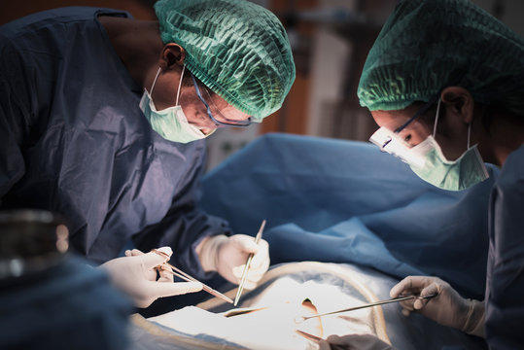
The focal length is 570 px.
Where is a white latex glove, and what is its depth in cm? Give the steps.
Location: (145, 277)
Opposite edges: (101, 264), (199, 290)
Size in pixels = √((199 - 101)² + (290 - 264)²) = 101 px
Real size ≈ 13.5 cm
Distance from the camera = focal length × real size / size in pixels = 570 × 13.5 / 101 = 76.2 cm
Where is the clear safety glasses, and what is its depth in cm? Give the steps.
Location: (398, 142)
Opposite edges: (389, 153), (438, 94)
Size in pixels = √((438 - 389)² + (153 - 94)²) = 77 px
Real size ≈ 10.3 cm
Distance from the camera = focal length × real size / size in pixels = 570 × 10.3 / 77 = 76.2 cm
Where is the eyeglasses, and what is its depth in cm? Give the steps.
Location: (218, 112)
Opposite edges: (190, 72), (243, 126)
Size in pixels = √((243 - 190)² + (126 - 72)²) = 76 px
Real size ≈ 11.4 cm
Distance from the camera = focal length × real size / size in pixels = 570 × 11.4 / 76 = 85.5 cm
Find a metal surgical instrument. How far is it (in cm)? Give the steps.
Location: (366, 305)
Opposite edges: (295, 319), (436, 294)
Size in pixels = √((436 - 295)² + (319 - 294)²) = 143 px
Real size ≈ 19.8 cm
Distance from the camera = focal length × real size / size in pixels = 570 × 19.8 / 143 = 78.9 cm
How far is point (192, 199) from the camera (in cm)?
103.5
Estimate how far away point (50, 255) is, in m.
0.48
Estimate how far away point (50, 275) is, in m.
0.48
